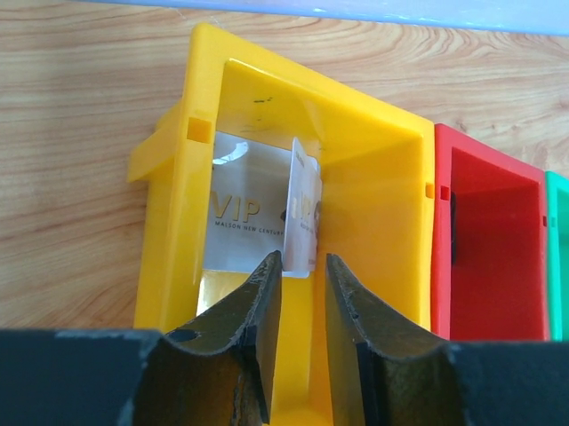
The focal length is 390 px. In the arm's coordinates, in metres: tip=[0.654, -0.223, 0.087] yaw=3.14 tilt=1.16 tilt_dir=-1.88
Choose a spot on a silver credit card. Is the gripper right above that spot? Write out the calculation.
Silver credit card: at (247, 209)
Where the gripper would land: (233, 266)
Offset right in the image ~ 0.000 m
Offset up in the image ~ 0.028 m
Image right, in the arm's axes = (cos(yaw), sin(yaw)) = (cos(3.14), sin(3.14)) = (-1.000, 0.002)
Image up, in the arm's axes = (-sin(yaw), cos(yaw)) = (-0.002, -1.000)
Move = offset right * image right + offset up * image up = 0.000 * (-1.000, 0.002) + 0.028 * (-0.002, -1.000) = (0.000, -0.028) m
Goal = tip + move = (0.654, -0.223) + (0.000, -0.028) = (0.654, -0.251) m
Length of the move = sqrt(0.000**2 + (-0.028)**2) = 0.028 m
Lined up (within 0.02 m)? 0.028 >= 0.02, so no
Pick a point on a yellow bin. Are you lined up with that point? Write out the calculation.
Yellow bin: at (172, 222)
Where the gripper would land: (233, 266)
Offset right in the image ~ -0.054 m
Offset up in the image ~ 0.009 m
Image right, in the arm's axes = (cos(yaw), sin(yaw)) = (cos(3.14), sin(3.14)) = (-1.000, 0.002)
Image up, in the arm's axes = (-sin(yaw), cos(yaw)) = (-0.002, -1.000)
Move = offset right * image right + offset up * image up = -0.054 * (-1.000, 0.002) + 0.009 * (-0.002, -1.000) = (0.054, -0.009) m
Goal = tip + move = (0.654, -0.223) + (0.054, -0.009) = (0.708, -0.232) m
Length of the move = sqrt(0.054**2 + (-0.009)**2) = 0.055 m
Lined up (within 0.02 m)? 0.055 >= 0.02, so no
